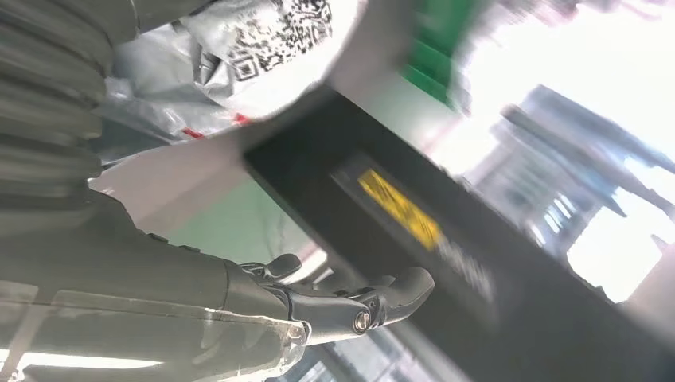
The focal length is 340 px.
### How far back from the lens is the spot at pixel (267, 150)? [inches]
15.0 inches.

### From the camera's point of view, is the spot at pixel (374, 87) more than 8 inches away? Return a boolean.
True

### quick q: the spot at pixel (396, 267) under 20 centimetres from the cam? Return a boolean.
False

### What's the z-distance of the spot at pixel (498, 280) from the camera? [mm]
292 millimetres.

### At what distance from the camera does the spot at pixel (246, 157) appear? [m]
0.382 metres.

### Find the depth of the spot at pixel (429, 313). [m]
0.283 metres.

